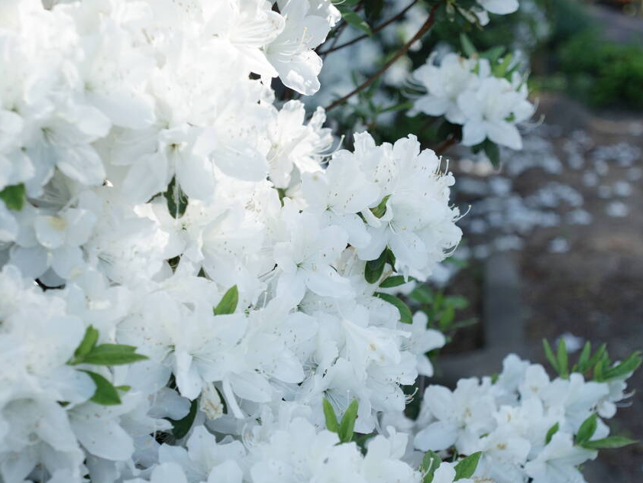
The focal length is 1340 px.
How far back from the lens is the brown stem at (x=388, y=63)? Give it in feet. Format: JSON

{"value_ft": 4.5}

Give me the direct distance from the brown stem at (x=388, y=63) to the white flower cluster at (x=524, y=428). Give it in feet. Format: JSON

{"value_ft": 1.3}

